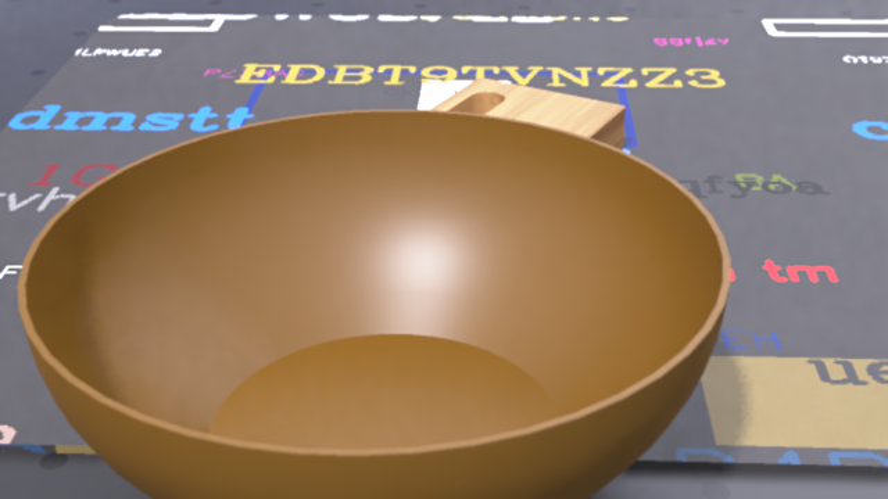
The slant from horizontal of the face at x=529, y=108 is 0 deg.
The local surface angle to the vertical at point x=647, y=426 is 13 deg.
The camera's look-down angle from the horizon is 29 deg.
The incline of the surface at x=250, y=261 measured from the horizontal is 51 deg.
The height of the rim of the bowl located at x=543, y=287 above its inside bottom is 4 cm.
